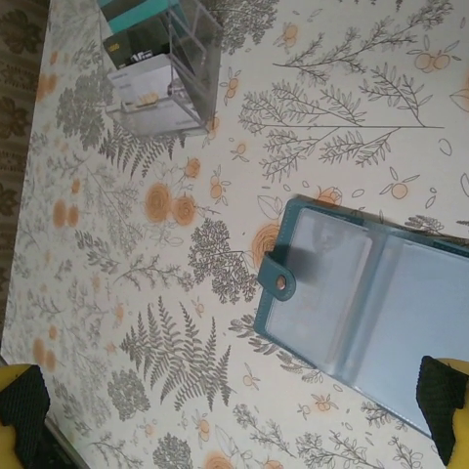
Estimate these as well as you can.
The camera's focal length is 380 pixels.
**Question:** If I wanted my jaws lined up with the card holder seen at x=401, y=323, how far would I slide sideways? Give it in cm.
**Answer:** 9.9 centimetres right

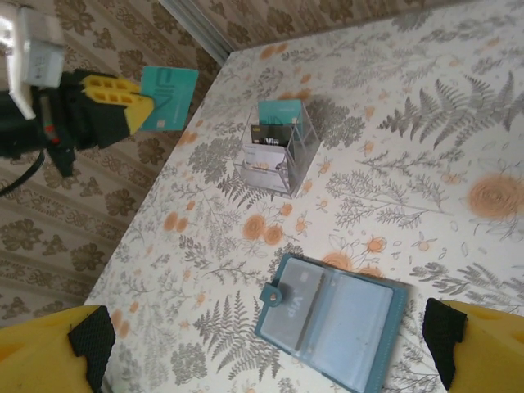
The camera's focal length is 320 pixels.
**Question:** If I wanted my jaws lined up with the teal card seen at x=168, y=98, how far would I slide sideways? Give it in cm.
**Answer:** 10.0 centimetres left

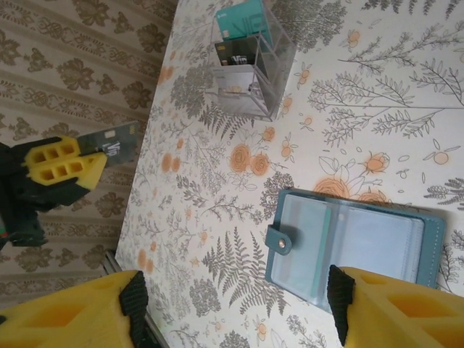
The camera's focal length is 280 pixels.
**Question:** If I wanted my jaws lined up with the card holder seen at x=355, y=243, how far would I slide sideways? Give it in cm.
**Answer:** 10.3 centimetres right

